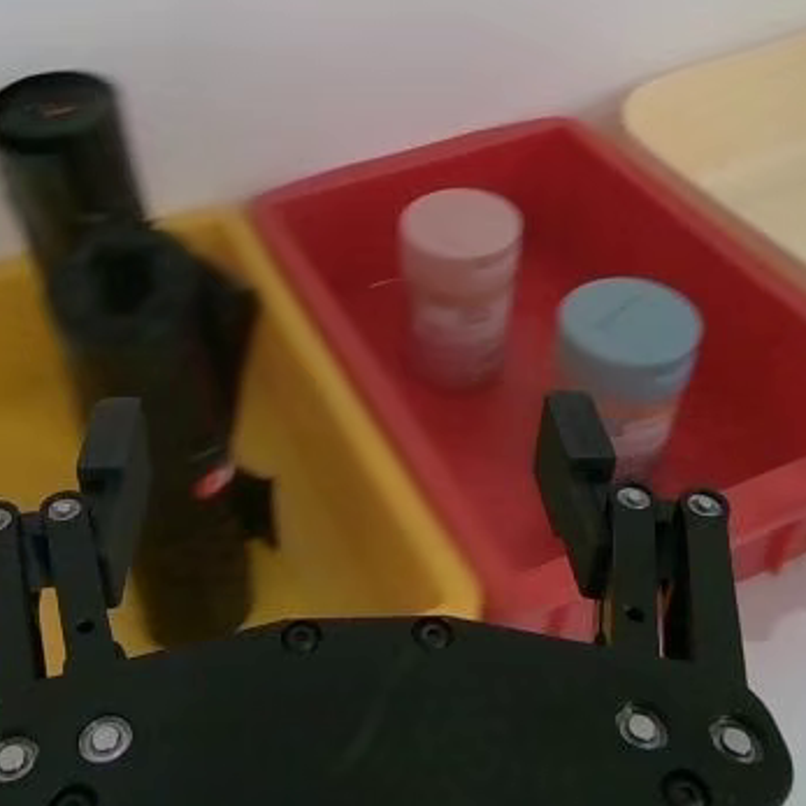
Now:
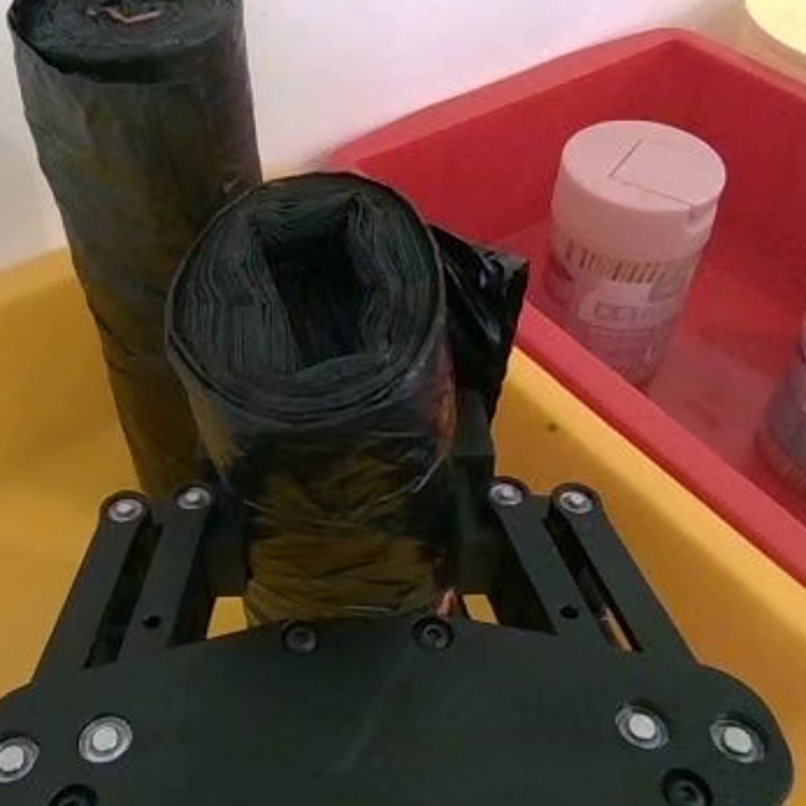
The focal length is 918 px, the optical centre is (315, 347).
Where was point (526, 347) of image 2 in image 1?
[334, 344]
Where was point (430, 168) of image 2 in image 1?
[337, 212]
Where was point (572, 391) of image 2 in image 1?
[352, 376]
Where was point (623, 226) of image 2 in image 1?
[435, 268]
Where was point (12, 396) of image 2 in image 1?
[8, 340]
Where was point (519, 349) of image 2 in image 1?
[331, 345]
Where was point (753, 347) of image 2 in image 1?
hidden
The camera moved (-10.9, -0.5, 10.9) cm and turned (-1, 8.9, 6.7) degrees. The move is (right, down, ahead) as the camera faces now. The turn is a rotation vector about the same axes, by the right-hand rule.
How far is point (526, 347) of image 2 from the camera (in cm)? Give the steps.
Same point in image 1: (334, 344)
Lens distortion: small
With the camera's turn undone = (334, 344) rotated by (1, -8.9, -6.7) degrees = (190, 334)
Disparity in x = 190 - 526 = -336 px
Pixels from centre = 190 - 315 = -125 px
Depth = (focal length * move right - pixels from centre * move ahead) / disparity = (918 * (-10.9) - (-125) * 10.9) / (-336) = (-10006.2 - (-1362.5)) / (-336) = -8643.7 / (-336) = 25.7 cm
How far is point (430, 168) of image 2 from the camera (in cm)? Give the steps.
Same point in image 1: (337, 212)
Lens distortion: small
With the camera's turn undone = (337, 212) rotated by (1, -8.9, -6.7) degrees = (177, 201)
Disparity in x = 177 - 430 = -253 px
Pixels from centre = 177 - 315 = -138 px
Depth = (focal length * move right - pixels from centre * move ahead) / disparity = (918 * (-10.9) - (-138) * 10.9) / (-253) = (-10006.2 - (-1504.2)) / (-253) = -8502 / (-253) = 33.6 cm
